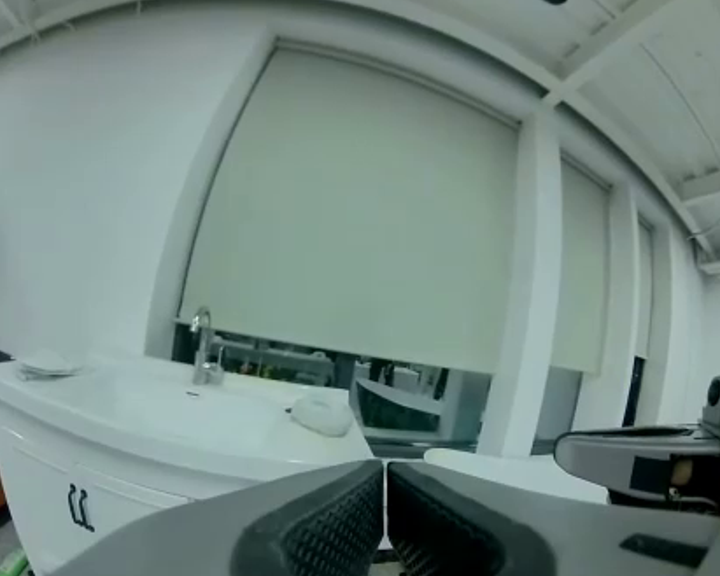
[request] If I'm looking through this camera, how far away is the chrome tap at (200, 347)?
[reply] About 78.9 cm from the camera.
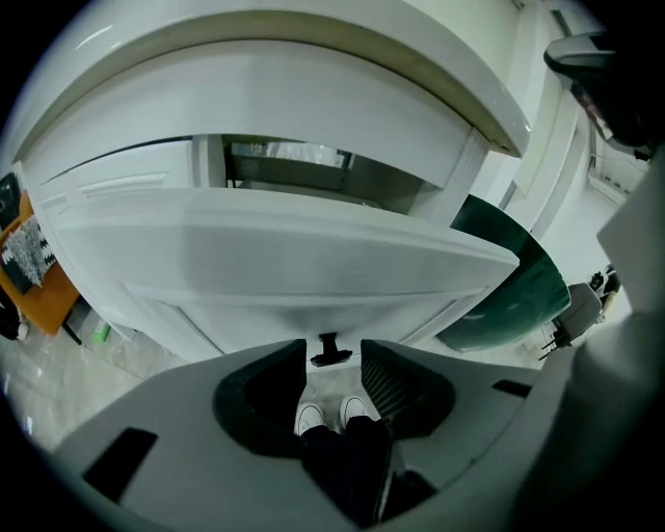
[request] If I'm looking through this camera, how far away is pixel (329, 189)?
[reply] About 54.2 cm from the camera.
